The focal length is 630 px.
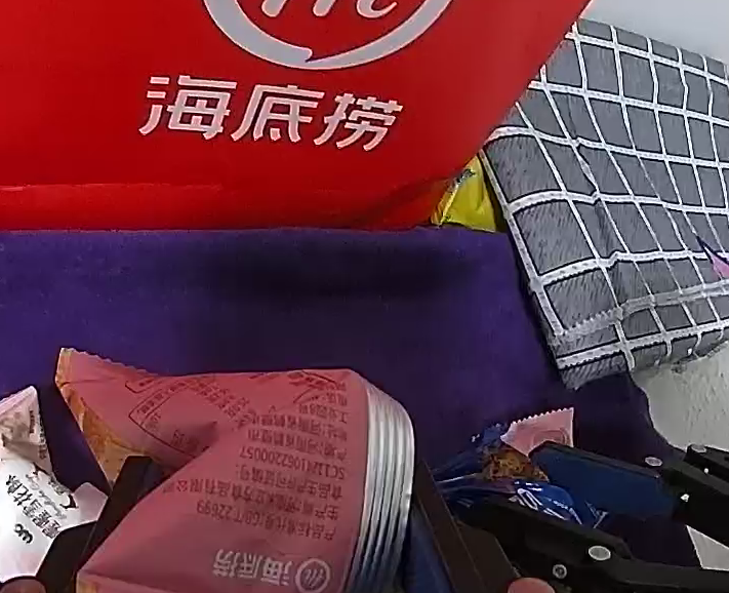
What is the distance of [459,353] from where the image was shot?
0.31 m

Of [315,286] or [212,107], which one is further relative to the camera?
[315,286]

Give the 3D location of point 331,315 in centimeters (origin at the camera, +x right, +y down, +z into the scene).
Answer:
(-1.5, 0.9, 28.6)

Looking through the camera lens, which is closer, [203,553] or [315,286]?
[203,553]

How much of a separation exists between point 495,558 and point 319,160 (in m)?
0.19

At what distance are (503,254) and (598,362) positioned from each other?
73 millimetres

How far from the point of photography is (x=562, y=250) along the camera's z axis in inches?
11.97

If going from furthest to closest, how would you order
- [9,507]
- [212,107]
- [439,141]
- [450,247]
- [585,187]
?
[585,187] > [450,247] > [439,141] > [212,107] > [9,507]

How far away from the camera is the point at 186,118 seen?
0.21 meters

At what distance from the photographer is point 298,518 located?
0.09 metres

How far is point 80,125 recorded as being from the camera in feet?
0.63

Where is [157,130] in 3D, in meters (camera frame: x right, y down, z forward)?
(-0.071, -0.059, 0.207)

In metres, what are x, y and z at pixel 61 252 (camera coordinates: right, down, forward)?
(-0.112, -0.017, 0.214)

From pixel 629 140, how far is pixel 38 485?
1.354 ft

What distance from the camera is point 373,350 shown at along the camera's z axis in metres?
0.29

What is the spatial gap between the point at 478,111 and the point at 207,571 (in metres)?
0.22

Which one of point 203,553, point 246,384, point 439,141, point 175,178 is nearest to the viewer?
point 203,553

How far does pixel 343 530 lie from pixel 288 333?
0.18 meters

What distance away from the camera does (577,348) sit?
29.5 cm

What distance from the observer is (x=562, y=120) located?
36.7 centimetres

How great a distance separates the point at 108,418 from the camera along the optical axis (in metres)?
0.11

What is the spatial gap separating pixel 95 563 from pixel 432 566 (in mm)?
48
